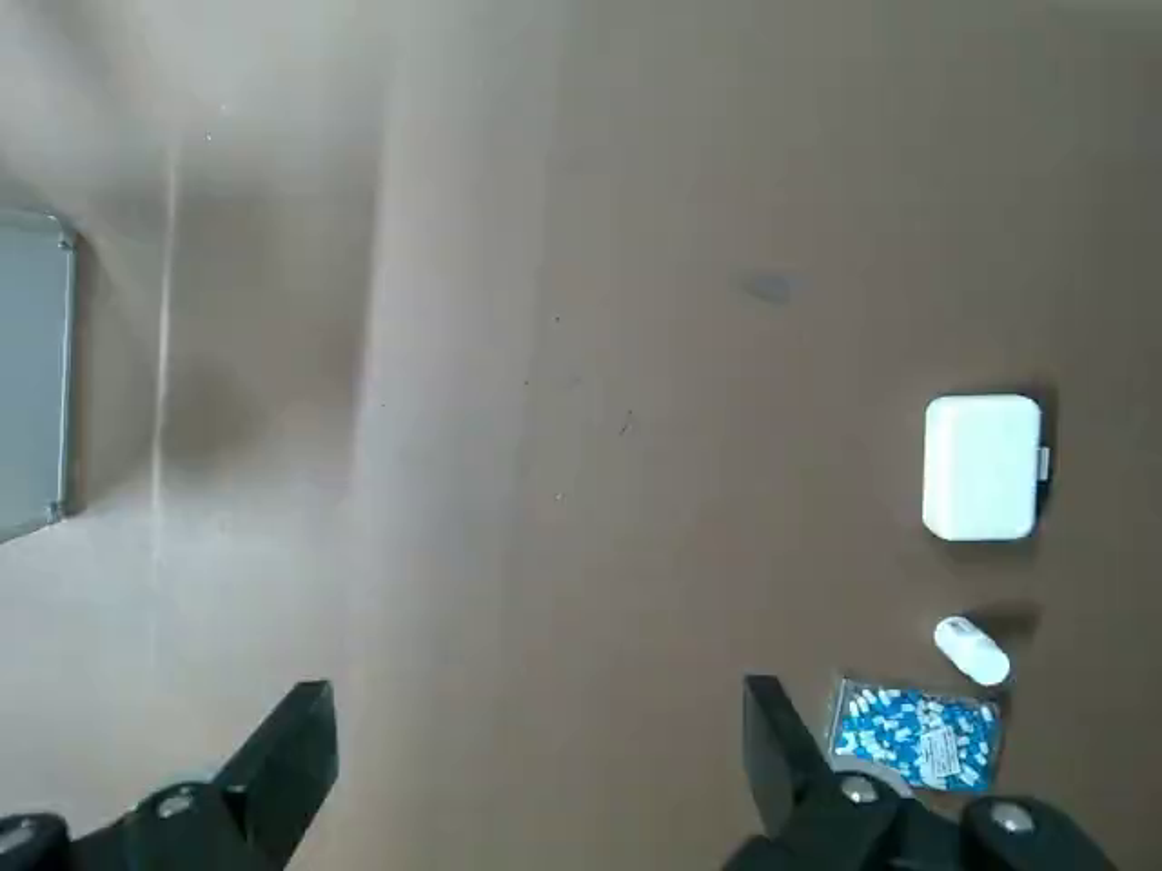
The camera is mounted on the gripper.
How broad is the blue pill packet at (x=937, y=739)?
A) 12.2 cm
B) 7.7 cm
B) 7.7 cm
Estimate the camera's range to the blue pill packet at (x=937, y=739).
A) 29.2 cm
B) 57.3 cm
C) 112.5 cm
B) 57.3 cm
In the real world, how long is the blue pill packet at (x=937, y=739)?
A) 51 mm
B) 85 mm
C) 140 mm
C) 140 mm
